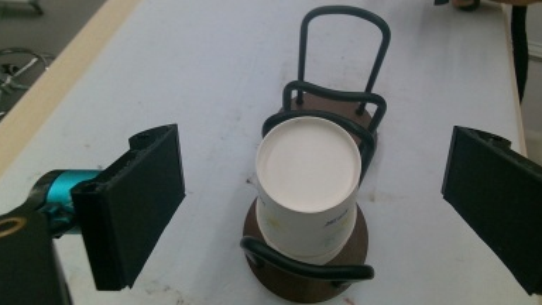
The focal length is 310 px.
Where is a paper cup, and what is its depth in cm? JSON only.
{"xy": [308, 164], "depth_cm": 16.2}
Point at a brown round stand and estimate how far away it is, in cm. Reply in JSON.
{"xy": [297, 288], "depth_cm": 24.3}
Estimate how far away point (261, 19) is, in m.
0.42
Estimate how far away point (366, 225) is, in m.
0.27
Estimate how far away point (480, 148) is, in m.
0.09
